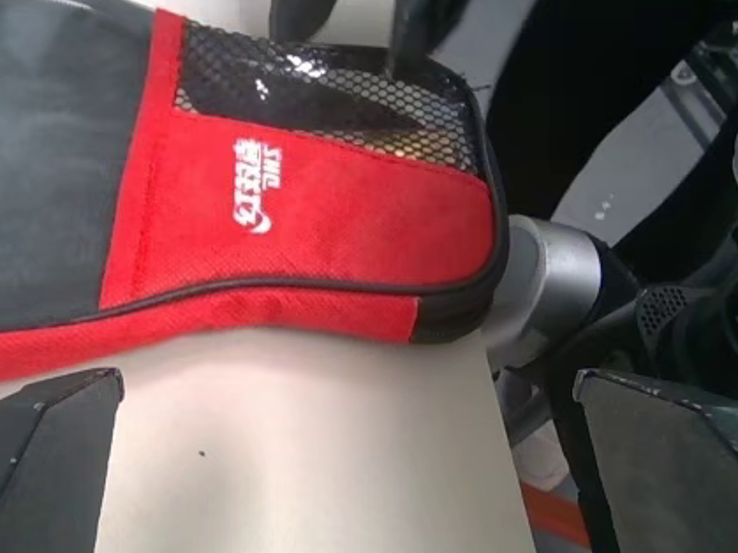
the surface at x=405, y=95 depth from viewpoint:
25.6 cm
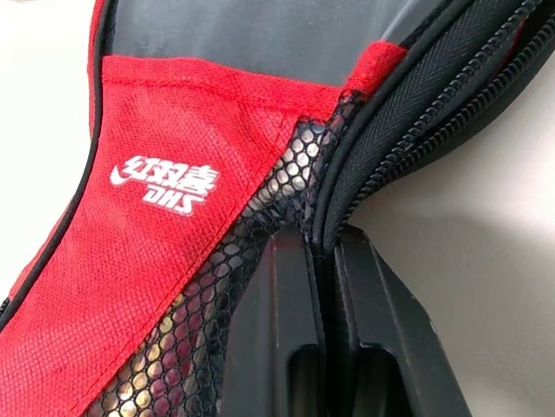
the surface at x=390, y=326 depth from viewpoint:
6.2 cm
